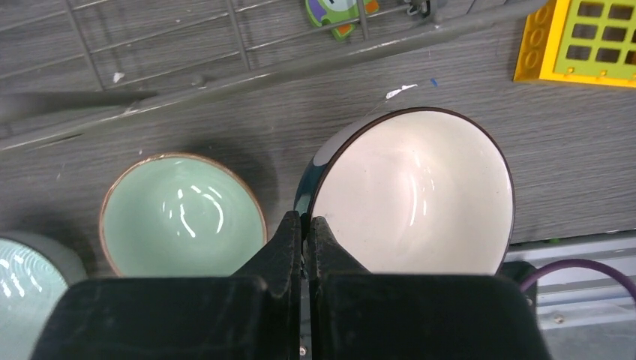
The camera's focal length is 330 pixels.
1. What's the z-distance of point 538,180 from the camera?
That's 28.8 centimeters.
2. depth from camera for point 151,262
26.3 centimeters.
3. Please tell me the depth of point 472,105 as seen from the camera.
It's 27.2 centimeters away.
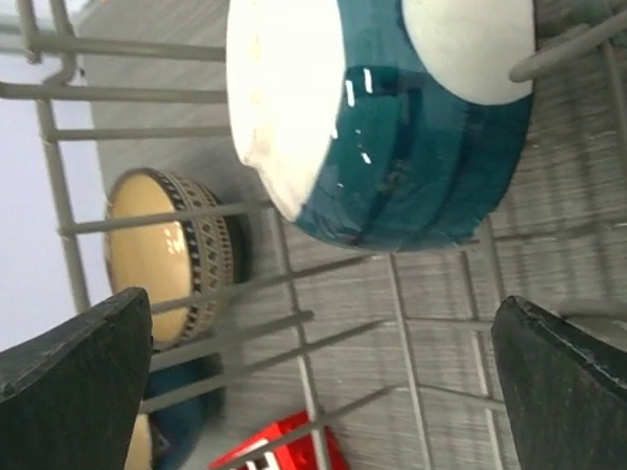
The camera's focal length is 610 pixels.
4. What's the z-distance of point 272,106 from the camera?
That's 16.7 centimeters.
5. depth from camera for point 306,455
34.1 centimeters.
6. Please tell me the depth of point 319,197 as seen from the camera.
It's 16.9 centimeters away.
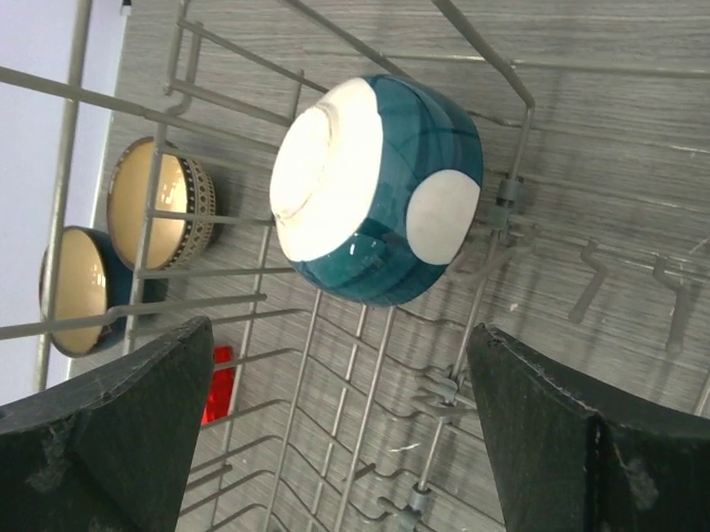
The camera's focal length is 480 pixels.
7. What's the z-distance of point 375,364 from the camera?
That's 33.6 centimeters.
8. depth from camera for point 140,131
49.0 centimeters.
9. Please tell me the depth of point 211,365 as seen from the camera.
It's 14.4 centimeters away.
